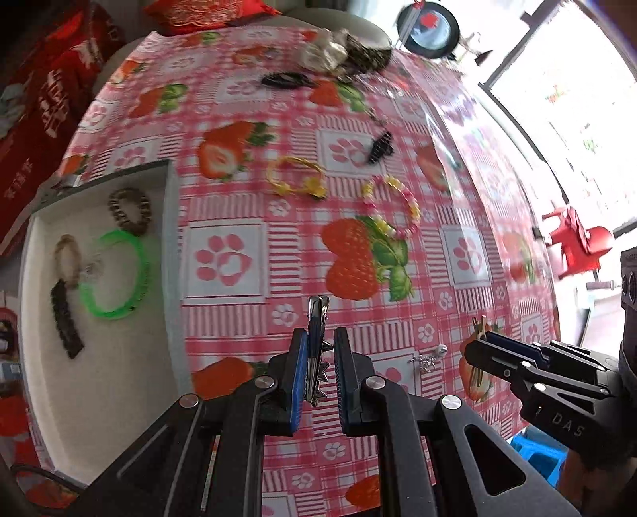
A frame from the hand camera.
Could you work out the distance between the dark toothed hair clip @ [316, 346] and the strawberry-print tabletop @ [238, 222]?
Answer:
My estimate is 0.131 meters.
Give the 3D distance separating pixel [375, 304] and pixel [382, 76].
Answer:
That's roughly 0.389 meters.
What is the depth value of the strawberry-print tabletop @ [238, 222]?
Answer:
The strawberry-print tabletop @ [238, 222] sits about 0.200 meters away.
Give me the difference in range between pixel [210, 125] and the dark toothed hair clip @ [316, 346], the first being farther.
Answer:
I'd say 0.100 meters.
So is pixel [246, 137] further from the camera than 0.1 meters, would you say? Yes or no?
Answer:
yes
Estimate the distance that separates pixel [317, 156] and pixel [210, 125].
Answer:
It comes to 0.131 meters.
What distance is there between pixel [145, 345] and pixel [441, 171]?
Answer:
It comes to 0.372 meters.
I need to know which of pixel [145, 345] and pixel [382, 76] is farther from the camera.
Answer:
It would be pixel [382, 76].
